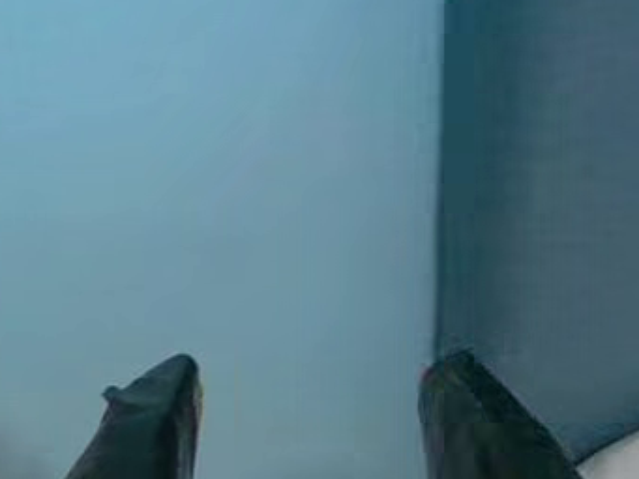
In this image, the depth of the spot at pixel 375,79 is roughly 42.6 cm.
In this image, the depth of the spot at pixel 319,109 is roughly 42.7 cm.
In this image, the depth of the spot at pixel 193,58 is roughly 38.8 cm.
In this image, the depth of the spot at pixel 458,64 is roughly 40.8 cm.
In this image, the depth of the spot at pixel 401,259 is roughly 51.1 cm.
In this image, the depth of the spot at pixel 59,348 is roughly 47.7 cm.
